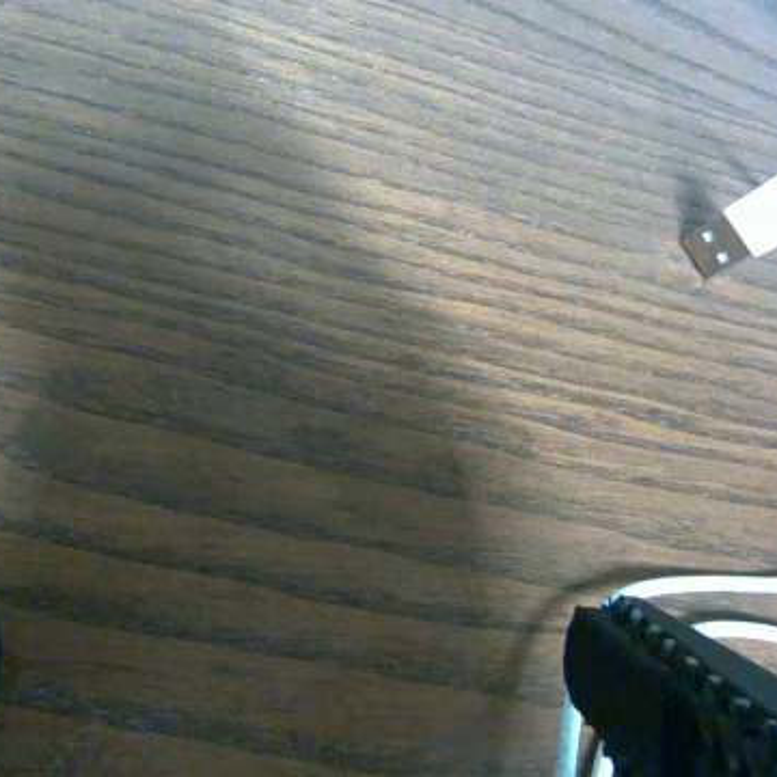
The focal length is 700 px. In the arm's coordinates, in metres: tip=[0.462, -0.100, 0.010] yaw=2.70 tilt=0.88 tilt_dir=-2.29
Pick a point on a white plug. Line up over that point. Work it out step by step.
White plug: at (747, 223)
Spot straight below the gripper: (239, 641)
Offset right in the picture ≈ 0.117 m
Offset up in the picture ≈ 0.095 m
Picture right, in the arm's axes = (cos(yaw), sin(yaw)) = (cos(2.70), sin(2.70)) = (-0.904, 0.427)
Picture up, in the arm's axes = (-sin(yaw), cos(yaw)) = (-0.427, -0.904)
Move = offset right × picture right + offset up × picture up = 0.117 × (-0.904, 0.427) + 0.095 × (-0.427, -0.904) = (-0.146, -0.036) m
Target = tip + move = (0.462, -0.100) + (-0.146, -0.036) = (0.316, -0.136) m
Distance to move = √((-0.146)² + (-0.036)²) = 0.150 m
Lined up to begin with (within 0.02 m)? 0.150 ≥ 0.02, so no
